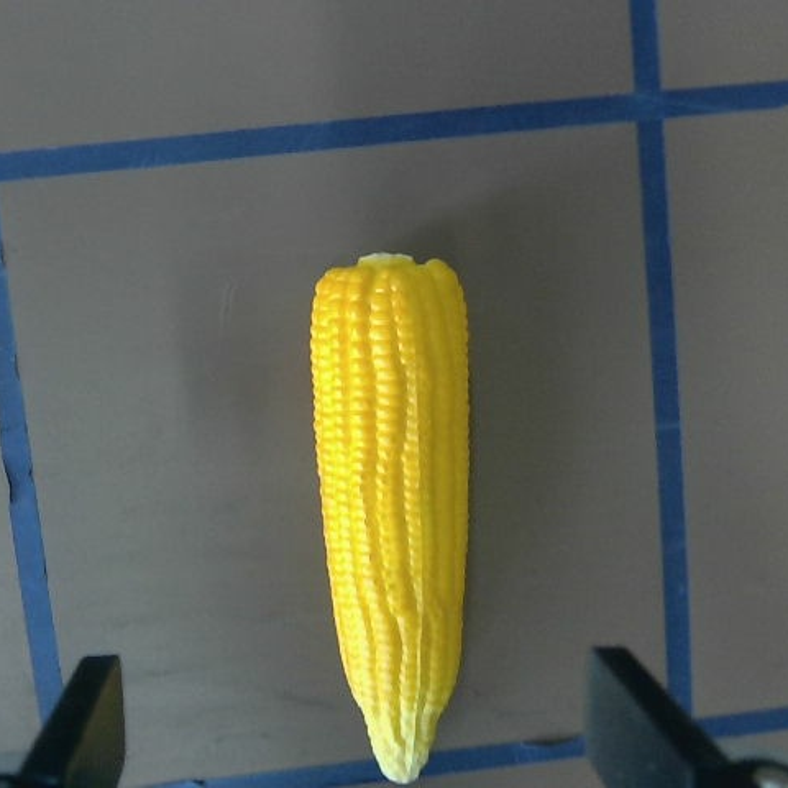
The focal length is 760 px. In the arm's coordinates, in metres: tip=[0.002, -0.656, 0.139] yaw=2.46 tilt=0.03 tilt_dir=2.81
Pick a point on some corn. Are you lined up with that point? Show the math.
Corn: pixel (388, 335)
Spot straight below the gripper: (313, 519)
Error right in the image ≈ 0.021 m
Error up in the image ≈ 0.069 m
Image right, in the arm's axes = (cos(yaw), sin(yaw)) = (cos(2.46), sin(2.46)) = (-0.777, 0.630)
Image up, in the arm's axes = (-sin(yaw), cos(yaw)) = (-0.630, -0.777)
Move = error right * image right + error up * image up = 0.021 * (-0.777, 0.630) + 0.069 * (-0.630, -0.777) = (-0.060, -0.040) m
Target = tip + move = (0.002, -0.656) + (-0.060, -0.040) = (-0.058, -0.696) m
Distance to move = sqrt((-0.060)^2 + (-0.040)^2) = 0.072 m
Lined up (within 0.02 m)? 0.072 >= 0.02, so no
